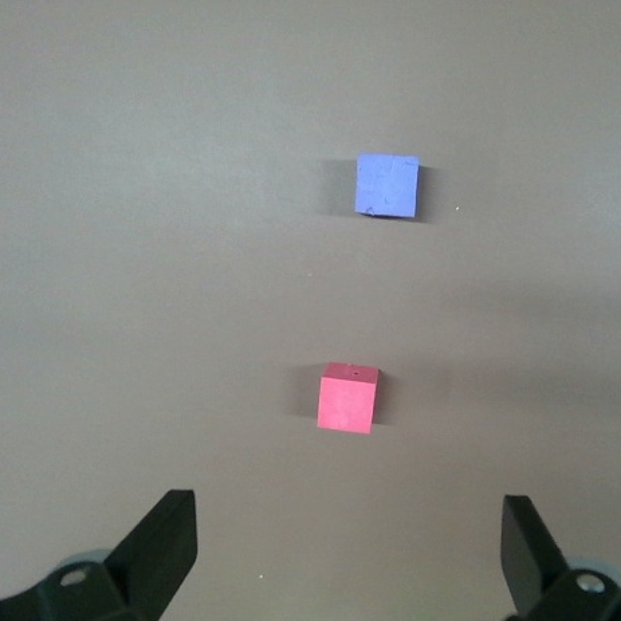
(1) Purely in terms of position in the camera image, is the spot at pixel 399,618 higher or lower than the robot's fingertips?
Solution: lower
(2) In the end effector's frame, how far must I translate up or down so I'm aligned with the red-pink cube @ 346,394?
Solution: down by 0.047 m
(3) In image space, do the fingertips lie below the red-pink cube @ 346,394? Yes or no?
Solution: yes
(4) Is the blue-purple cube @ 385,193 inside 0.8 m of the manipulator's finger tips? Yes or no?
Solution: yes
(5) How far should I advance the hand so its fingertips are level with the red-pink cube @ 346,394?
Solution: approx. 0.403 m
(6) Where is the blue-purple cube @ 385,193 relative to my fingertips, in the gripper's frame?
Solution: right by 0.013 m, up by 0.165 m, forward by 0.377 m
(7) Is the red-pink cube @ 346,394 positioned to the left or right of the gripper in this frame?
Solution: left
